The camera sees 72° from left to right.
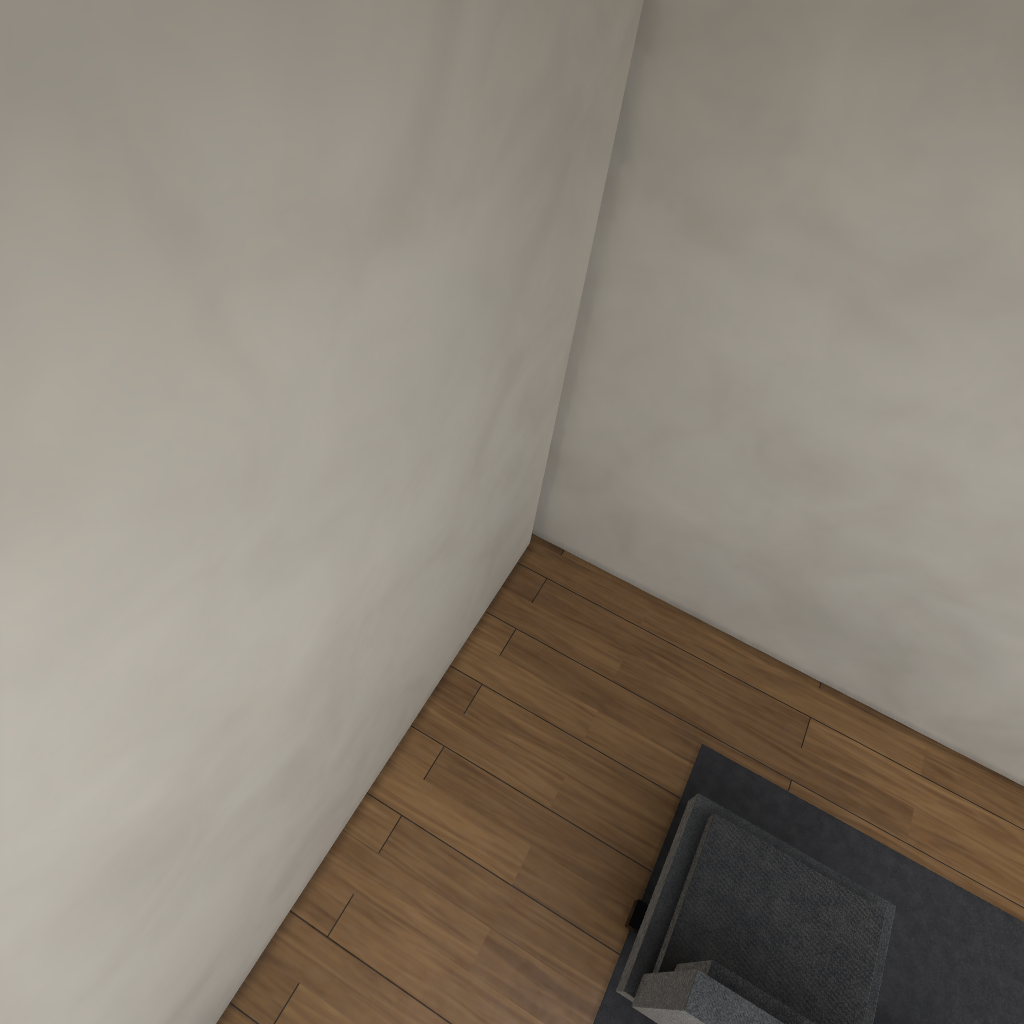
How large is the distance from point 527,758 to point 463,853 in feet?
1.30

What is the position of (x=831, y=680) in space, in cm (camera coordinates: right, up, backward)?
(130.3, -68.7, -285.5)

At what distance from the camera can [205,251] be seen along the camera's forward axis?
2.296 feet

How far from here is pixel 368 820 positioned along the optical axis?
2449 millimetres

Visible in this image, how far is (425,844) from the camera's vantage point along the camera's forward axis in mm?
2422

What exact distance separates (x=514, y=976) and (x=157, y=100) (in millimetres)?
2475

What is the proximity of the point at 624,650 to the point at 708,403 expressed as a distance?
1.19 metres

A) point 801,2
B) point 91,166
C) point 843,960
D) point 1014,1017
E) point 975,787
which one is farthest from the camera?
point 975,787

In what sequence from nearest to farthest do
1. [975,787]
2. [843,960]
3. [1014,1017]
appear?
1. [843,960]
2. [1014,1017]
3. [975,787]

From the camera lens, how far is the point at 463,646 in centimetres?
284.6

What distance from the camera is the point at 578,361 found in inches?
90.28

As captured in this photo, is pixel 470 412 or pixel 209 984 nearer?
pixel 470 412

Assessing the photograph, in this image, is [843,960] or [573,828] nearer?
[843,960]

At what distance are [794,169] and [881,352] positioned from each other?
1.680ft

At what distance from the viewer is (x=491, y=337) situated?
153.0cm

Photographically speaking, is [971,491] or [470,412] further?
[971,491]

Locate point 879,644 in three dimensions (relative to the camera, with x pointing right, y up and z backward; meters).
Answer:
(1.340, -0.483, -2.553)

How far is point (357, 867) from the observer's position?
7.754 feet

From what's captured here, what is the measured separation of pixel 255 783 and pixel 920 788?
247.8cm

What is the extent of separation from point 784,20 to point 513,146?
0.66 m

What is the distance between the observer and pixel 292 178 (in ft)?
2.50

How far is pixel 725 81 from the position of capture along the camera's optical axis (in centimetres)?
150.5

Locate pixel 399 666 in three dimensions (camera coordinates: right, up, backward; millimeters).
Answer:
(-338, -465, -2105)
